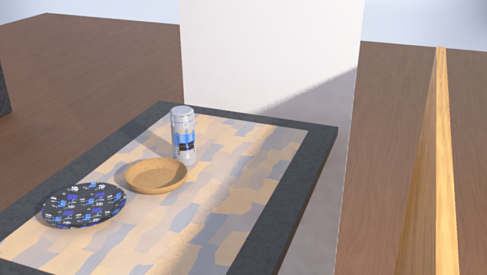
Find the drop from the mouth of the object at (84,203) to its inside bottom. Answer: 1cm
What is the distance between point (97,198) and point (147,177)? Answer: 12cm
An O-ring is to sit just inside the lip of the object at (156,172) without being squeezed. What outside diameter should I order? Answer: 13cm
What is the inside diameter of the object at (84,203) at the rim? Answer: 15cm
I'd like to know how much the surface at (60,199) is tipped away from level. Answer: 23 degrees
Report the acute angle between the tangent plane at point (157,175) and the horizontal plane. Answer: 0 degrees
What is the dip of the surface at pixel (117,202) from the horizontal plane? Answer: 23 degrees
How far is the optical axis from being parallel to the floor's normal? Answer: 64 degrees
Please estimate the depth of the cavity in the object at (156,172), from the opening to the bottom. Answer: 2cm
